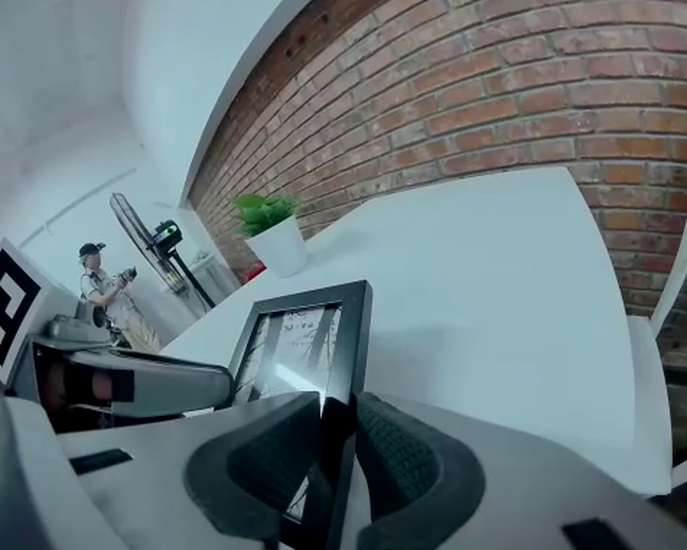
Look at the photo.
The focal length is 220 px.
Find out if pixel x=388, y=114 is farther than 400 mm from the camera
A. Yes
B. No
A. Yes

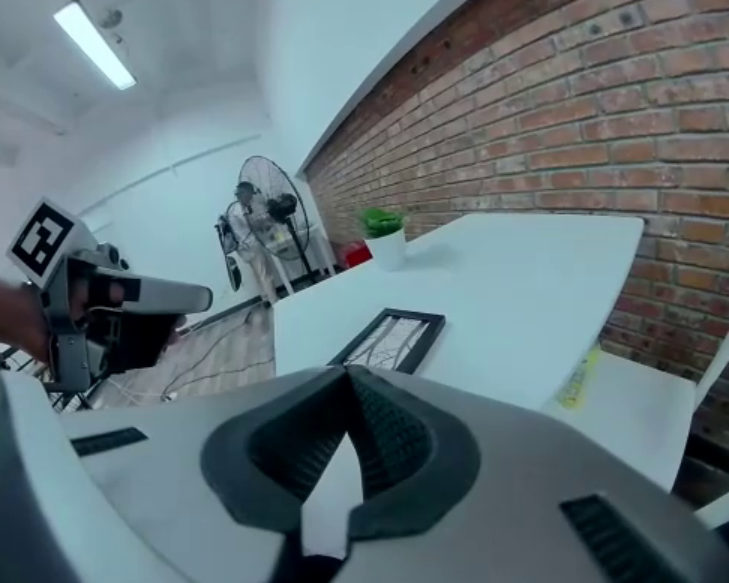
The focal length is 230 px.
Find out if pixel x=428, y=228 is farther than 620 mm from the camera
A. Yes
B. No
A. Yes

